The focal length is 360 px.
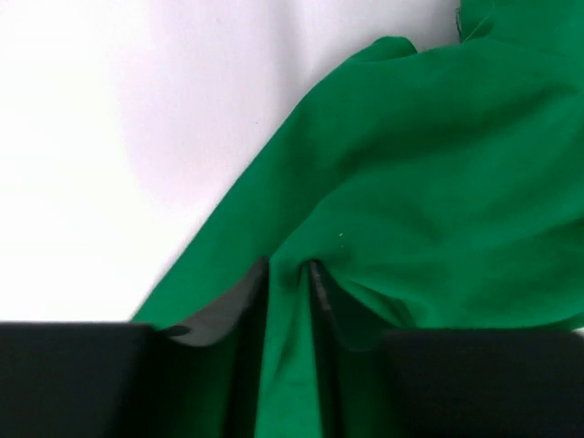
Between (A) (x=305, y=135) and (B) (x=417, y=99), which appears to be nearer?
(B) (x=417, y=99)

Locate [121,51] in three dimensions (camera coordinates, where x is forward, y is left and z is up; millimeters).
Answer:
(205, 99, 97)

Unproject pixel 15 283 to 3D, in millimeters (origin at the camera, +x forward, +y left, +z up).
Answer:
(273, 215, -50)

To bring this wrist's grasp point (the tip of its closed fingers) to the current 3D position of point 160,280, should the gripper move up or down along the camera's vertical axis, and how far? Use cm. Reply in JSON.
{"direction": "down", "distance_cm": 2.4}

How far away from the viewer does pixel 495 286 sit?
16.8 centimetres

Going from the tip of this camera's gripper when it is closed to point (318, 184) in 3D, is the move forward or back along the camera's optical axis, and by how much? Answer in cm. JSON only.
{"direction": "forward", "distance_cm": 3.5}

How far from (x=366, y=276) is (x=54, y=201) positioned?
21.6 cm

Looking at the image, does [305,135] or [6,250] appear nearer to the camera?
[305,135]

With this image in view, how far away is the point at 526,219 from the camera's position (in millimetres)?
156

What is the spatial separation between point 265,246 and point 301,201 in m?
0.036

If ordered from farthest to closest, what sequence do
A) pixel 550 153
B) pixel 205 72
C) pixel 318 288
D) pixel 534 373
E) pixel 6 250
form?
1. pixel 6 250
2. pixel 205 72
3. pixel 550 153
4. pixel 318 288
5. pixel 534 373

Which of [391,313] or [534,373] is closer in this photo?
[534,373]

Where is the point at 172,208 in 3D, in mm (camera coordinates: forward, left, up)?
(227, 77, 6)

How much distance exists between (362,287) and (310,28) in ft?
0.443

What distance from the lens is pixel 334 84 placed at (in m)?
0.169

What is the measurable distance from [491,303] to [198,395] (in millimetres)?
162

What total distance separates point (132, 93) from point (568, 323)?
263 mm

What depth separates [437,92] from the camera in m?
0.148

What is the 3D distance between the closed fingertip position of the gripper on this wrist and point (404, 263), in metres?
0.060

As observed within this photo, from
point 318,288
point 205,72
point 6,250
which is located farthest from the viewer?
point 6,250

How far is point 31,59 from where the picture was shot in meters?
0.219

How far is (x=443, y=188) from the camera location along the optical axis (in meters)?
0.159

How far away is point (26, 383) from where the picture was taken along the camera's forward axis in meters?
0.030

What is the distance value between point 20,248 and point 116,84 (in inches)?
5.90

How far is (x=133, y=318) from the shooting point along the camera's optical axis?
25.5 centimetres

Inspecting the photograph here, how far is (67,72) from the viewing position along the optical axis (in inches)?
8.50

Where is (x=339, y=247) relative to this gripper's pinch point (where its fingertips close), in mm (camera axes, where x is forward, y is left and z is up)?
(26, -26, 4)
